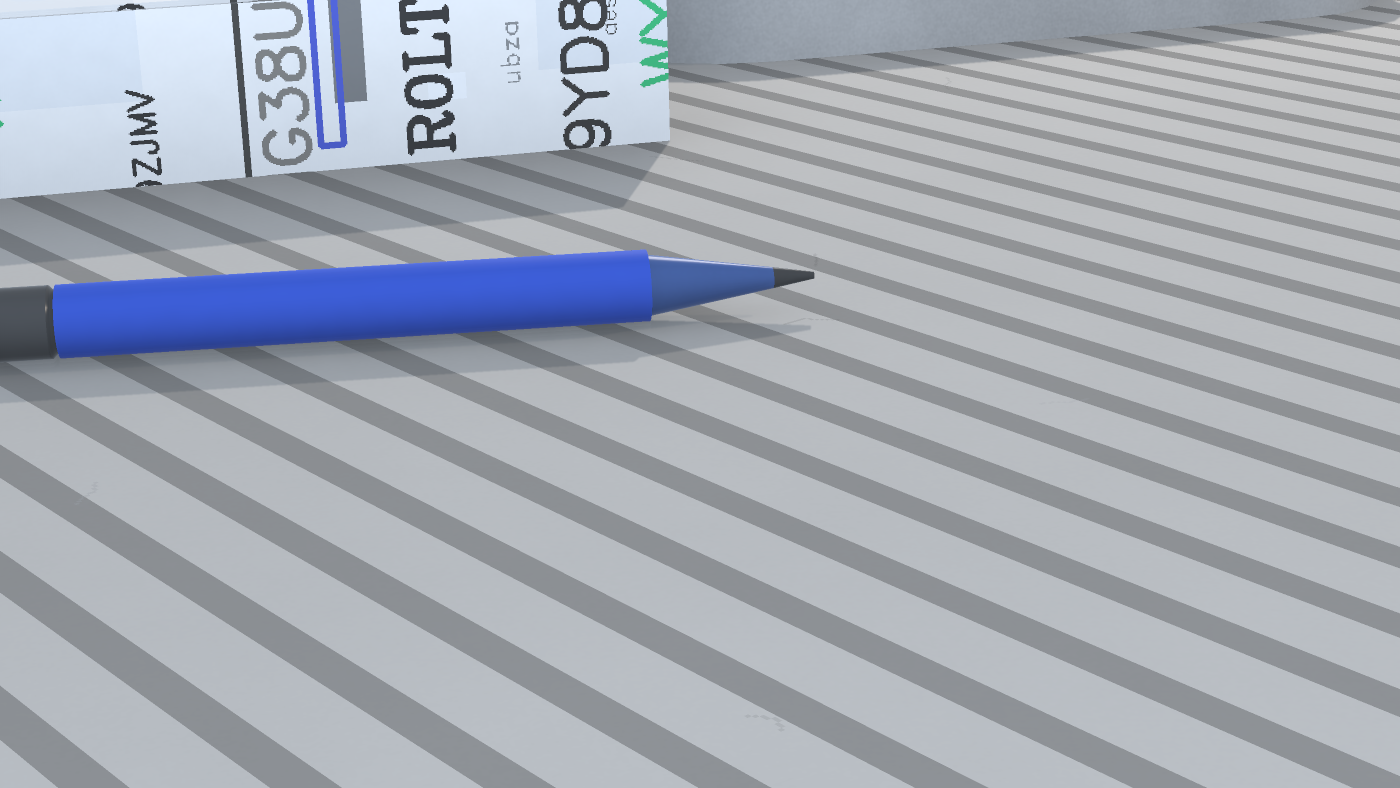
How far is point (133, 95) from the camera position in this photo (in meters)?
0.41

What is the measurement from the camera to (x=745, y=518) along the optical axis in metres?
0.27

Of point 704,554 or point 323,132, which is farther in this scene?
point 323,132

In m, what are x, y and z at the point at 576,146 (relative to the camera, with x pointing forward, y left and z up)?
(0.435, 0.022, 0.045)

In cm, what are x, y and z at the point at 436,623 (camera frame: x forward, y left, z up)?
(24.6, 2.7, -2.3)

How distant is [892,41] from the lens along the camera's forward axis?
51.0 cm

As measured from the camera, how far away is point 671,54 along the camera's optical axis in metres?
0.50

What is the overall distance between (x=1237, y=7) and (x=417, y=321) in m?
0.27

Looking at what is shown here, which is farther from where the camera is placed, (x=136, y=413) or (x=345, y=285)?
(x=345, y=285)

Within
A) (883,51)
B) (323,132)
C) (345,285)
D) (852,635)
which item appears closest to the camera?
(852,635)

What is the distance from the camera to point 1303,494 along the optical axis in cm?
27.4

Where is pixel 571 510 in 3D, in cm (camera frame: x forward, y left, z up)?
(27.3, 1.5, -1.3)

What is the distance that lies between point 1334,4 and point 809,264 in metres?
0.23

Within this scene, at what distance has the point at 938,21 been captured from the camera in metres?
0.51

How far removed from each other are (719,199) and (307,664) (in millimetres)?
178

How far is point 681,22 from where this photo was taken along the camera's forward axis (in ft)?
1.64

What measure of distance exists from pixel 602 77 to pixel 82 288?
13.3 centimetres

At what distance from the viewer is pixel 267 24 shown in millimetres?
413

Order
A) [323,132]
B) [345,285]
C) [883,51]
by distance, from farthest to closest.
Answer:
[883,51], [323,132], [345,285]

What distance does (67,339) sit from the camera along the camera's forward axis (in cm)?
32.3

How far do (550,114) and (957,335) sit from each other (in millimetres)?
126

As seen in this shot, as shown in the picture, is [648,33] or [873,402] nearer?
[873,402]

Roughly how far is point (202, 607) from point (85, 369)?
84mm
